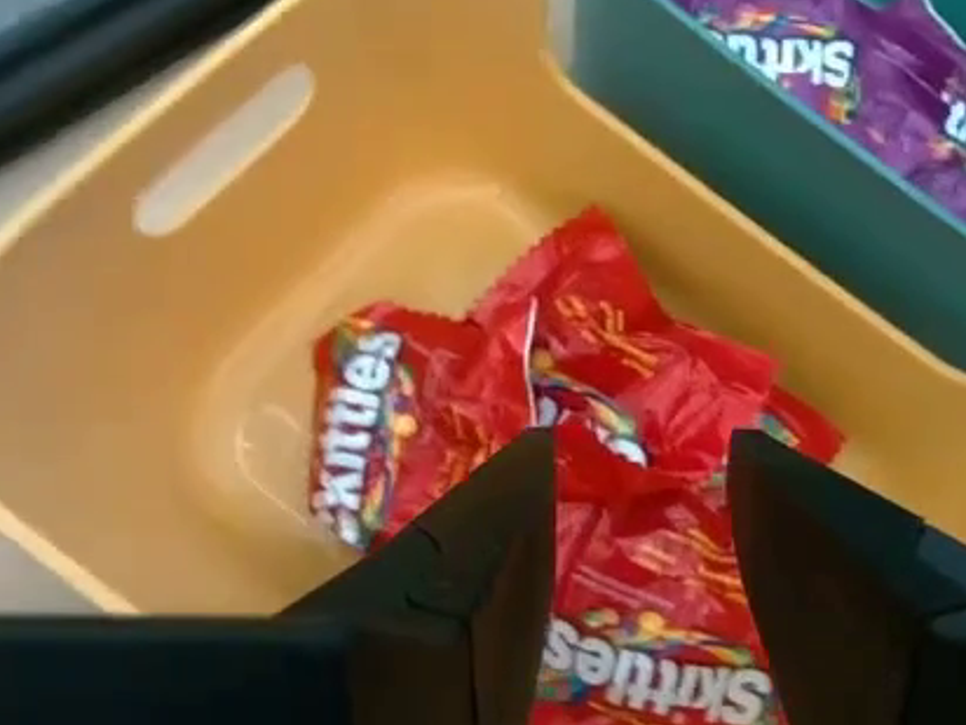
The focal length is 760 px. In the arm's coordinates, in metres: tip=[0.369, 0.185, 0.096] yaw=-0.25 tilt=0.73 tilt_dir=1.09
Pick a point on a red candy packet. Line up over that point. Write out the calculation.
Red candy packet: at (638, 601)
Going straight down, the gripper lands at: (570, 519)
Gap right in the image ≈ 0.017 m
Gap up in the image ≈ -0.017 m
Image right, in the arm's axes = (cos(yaw), sin(yaw)) = (cos(-0.25), sin(-0.25)) = (0.969, -0.247)
Image up, in the arm's axes = (-sin(yaw), cos(yaw)) = (0.247, 0.969)
Move = gap right · image right + gap up · image up = 0.017 · (0.969, -0.247) + (-0.017) · (0.247, 0.969) = (0.012, -0.021) m
Target = tip + move = (0.369, 0.185) + (0.012, -0.021) = (0.381, 0.164) m
Distance to move = √(0.012² + (-0.021)²) = 0.024 m
Already lined up (within 0.02 m)? 0.024 ≥ 0.02, so no
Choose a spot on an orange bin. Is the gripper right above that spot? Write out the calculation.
Orange bin: at (111, 346)
Going straight down, the gripper lands at: (570, 519)
Gap right in the image ≈ -0.095 m
Gap up in the image ≈ 0.028 m
Image right, in the arm's axes = (cos(yaw), sin(yaw)) = (cos(-0.25), sin(-0.25)) = (0.969, -0.247)
Image up, in the arm's axes = (-sin(yaw), cos(yaw)) = (0.247, 0.969)
Move = gap right · image right + gap up · image up = -0.095 · (0.969, -0.247) + 0.028 · (0.247, 0.969) = (-0.085, 0.051) m
Target = tip + move = (0.369, 0.185) + (-0.085, 0.051) = (0.284, 0.236) m
Distance to move = √((-0.085)² + 0.051²) = 0.099 m
Lined up (within 0.02 m)? 0.099 ≥ 0.02, so no
